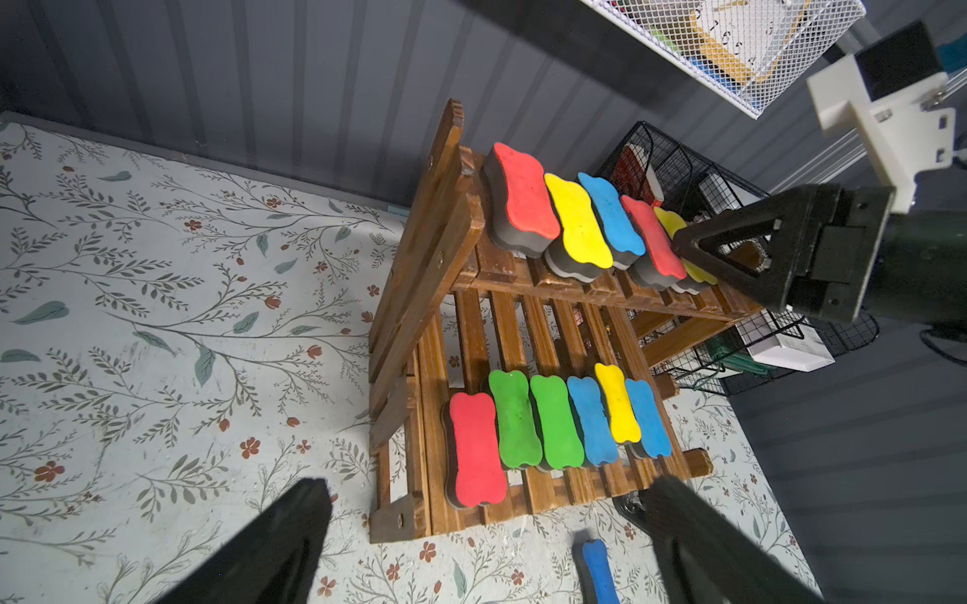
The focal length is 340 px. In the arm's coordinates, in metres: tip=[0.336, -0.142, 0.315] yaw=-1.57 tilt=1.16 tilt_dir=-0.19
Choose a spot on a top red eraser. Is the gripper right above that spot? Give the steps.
Top red eraser: at (670, 265)
Where the gripper would land: (352, 554)
Offset right in the picture ≈ 0.144 m
Offset up in the picture ≈ 0.143 m
Picture right, in the arm's axes = (cos(yaw), sin(yaw)) = (cos(-1.57), sin(-1.57)) = (0.001, -1.000)
Picture up, in the arm's axes = (-sin(yaw), cos(yaw)) = (1.000, 0.001)
Move = offset right × picture right + offset up × picture up = 0.144 × (0.001, -1.000) + 0.143 × (1.000, 0.001) = (0.143, -0.144) m
Goal = tip + move = (0.336, -0.142) + (0.143, -0.144) = (0.479, -0.286) m
Length of the move = √(0.143² + (-0.144)²) = 0.203 m
Lined up (within 0.02 m)? 0.203 ≥ 0.02, so no
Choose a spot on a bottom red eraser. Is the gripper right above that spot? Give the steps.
Bottom red eraser: at (481, 479)
Where the gripper would land: (352, 554)
Offset right in the picture ≈ 0.054 m
Offset up in the picture ≈ 0.031 m
Picture right, in the arm's axes = (cos(yaw), sin(yaw)) = (cos(-1.57), sin(-1.57)) = (0.001, -1.000)
Picture up, in the arm's axes = (-sin(yaw), cos(yaw)) = (1.000, 0.001)
Move = offset right × picture right + offset up × picture up = 0.054 × (0.001, -1.000) + 0.031 × (1.000, 0.001) = (0.031, -0.054) m
Goal = tip + move = (0.336, -0.142) + (0.031, -0.054) = (0.367, -0.196) m
Length of the move = √(0.031² + (-0.054)²) = 0.062 m
Lined up (within 0.02 m)? 0.062 ≥ 0.02, so no
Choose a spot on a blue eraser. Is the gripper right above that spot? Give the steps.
Blue eraser: at (582, 386)
Where the gripper would land: (352, 554)
Offset right in the picture ≈ 0.152 m
Offset up in the picture ≈ 0.110 m
Picture right, in the arm's axes = (cos(yaw), sin(yaw)) = (cos(-1.57), sin(-1.57)) = (0.001, -1.000)
Picture up, in the arm's axes = (-sin(yaw), cos(yaw)) = (1.000, 0.001)
Move = offset right × picture right + offset up × picture up = 0.152 × (0.001, -1.000) + 0.110 × (1.000, 0.001) = (0.110, -0.152) m
Goal = tip + move = (0.336, -0.142) + (0.110, -0.152) = (0.446, -0.294) m
Length of the move = √(0.110² + (-0.152)²) = 0.188 m
Lined up (within 0.02 m)? 0.188 ≥ 0.02, so no
